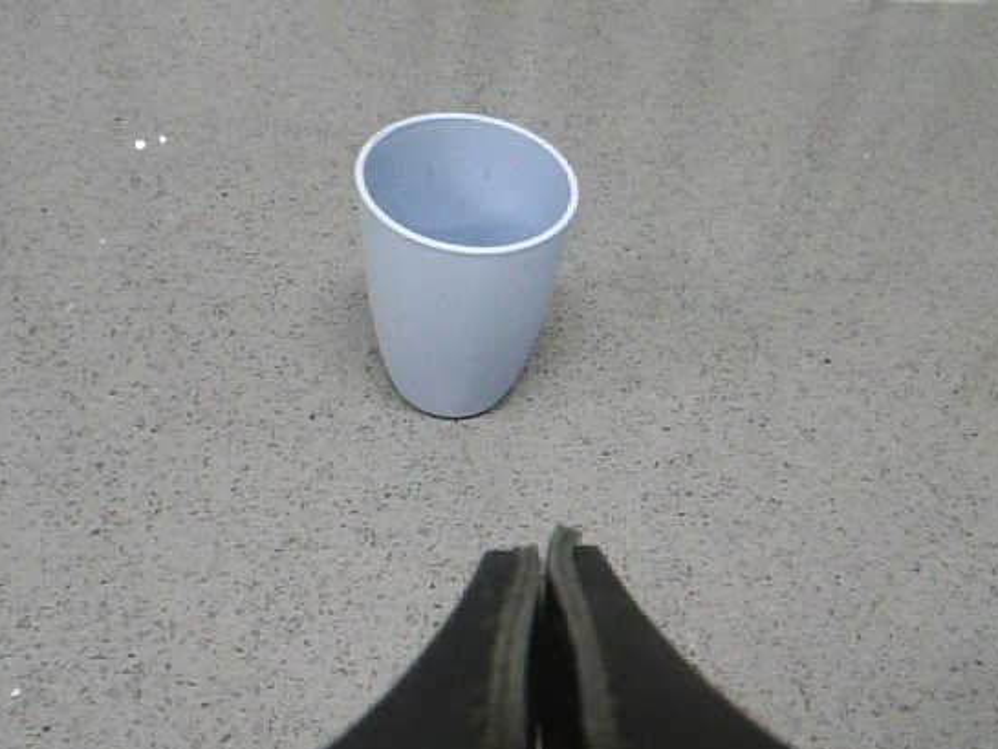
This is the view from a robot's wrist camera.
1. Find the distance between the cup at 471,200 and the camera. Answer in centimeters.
The depth is 36.2 centimeters.
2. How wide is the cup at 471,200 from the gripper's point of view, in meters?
I'd estimate 0.068 meters.
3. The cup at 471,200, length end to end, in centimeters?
It measures roughly 11.9 centimeters.
